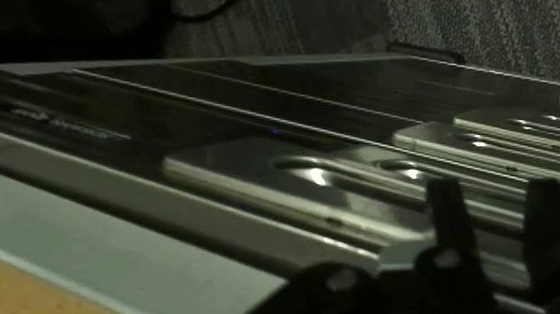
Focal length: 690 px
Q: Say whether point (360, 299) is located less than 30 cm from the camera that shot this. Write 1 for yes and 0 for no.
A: 1
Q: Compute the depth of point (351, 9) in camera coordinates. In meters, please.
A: Around 1.253 m.
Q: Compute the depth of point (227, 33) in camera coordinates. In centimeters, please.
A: That's 144.6 cm.
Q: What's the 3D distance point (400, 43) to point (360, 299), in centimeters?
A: I get 111.9 cm.
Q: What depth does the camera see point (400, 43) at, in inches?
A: Roughly 47.1 in.
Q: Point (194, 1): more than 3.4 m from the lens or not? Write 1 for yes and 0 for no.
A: 0
